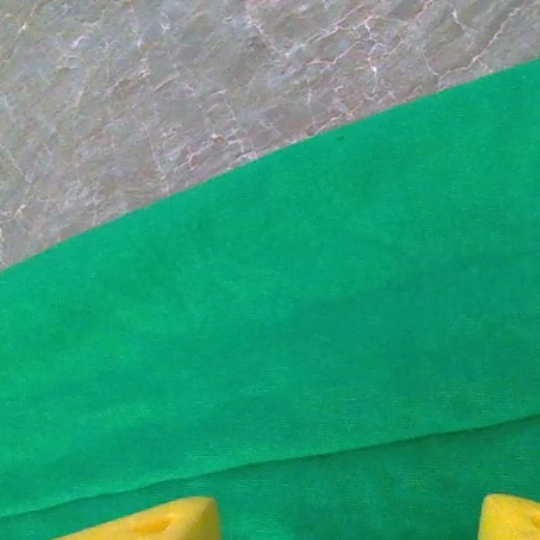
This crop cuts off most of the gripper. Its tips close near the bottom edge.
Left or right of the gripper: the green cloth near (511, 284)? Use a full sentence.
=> To reach the green cloth near (511, 284), the hand has to go right.
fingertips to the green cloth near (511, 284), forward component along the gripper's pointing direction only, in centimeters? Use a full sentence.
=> In the gripper's forward direction, the gap from the tips to the green cloth near (511, 284) measures 4.9 cm.
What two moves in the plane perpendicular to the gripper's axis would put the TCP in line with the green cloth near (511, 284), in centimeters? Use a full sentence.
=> To line the gripper up with the green cloth near (511, 284) in its own frame, it should move 3.8 cm right and 2.3 cm up.
